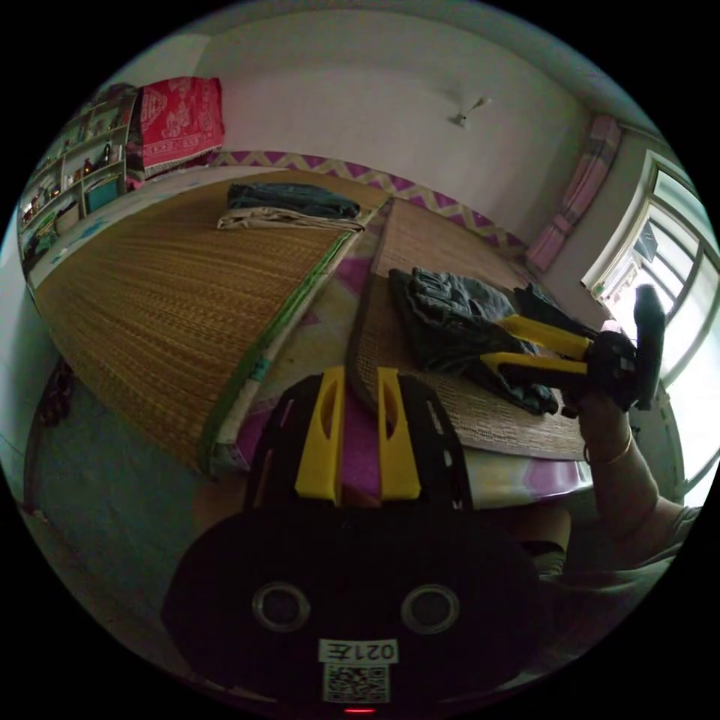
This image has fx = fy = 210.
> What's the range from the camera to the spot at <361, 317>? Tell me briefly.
422 mm, roughly.
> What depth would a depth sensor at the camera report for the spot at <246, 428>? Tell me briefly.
Roughly 253 mm from the viewpoint.
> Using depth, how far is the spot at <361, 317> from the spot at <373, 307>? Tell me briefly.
45 mm or so.
